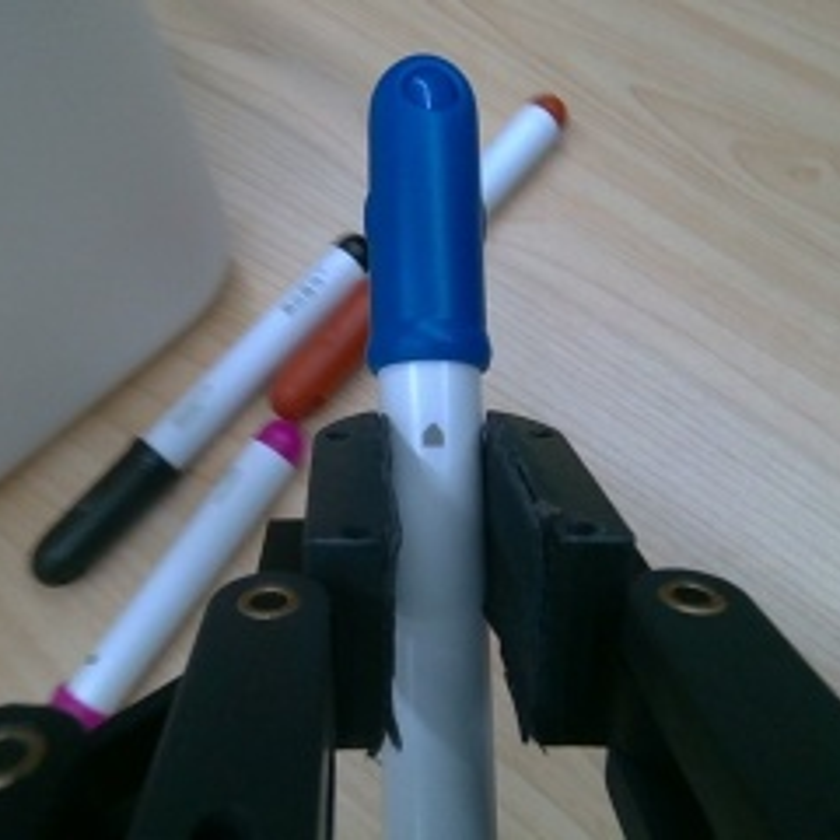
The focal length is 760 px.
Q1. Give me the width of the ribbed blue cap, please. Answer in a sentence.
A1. The real width of the ribbed blue cap is roughly 17 millimeters.

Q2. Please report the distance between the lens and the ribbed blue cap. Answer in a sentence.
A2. Along the camera's viewing axis, the ribbed blue cap is 108 millimeters out.

